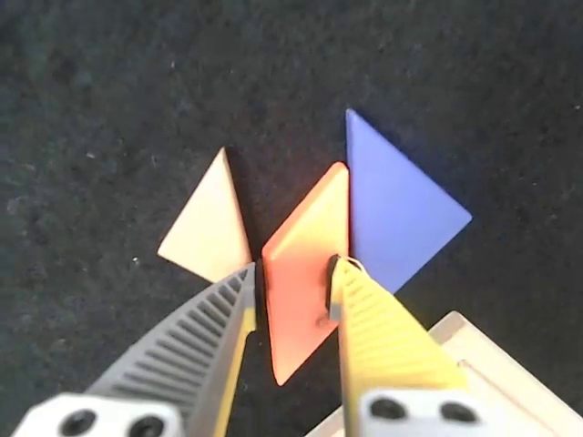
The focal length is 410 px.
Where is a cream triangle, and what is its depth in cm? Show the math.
Pixel: (209, 228)
Opposite edges: (187, 200), (247, 237)
Apparent span = √((247 − 187)² + (237 − 200)²) = 70 px
Actual span ≈ 2.0 cm
Depth = focal length × actual span / apparent span = 410 × 2.0 / 70 = 11.7 cm
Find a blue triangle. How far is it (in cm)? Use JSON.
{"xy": [396, 214], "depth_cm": 11.3}
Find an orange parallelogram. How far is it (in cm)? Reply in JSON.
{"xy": [305, 247], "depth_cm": 11.4}
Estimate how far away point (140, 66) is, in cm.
10.3
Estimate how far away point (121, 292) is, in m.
0.128
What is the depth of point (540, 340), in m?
0.143
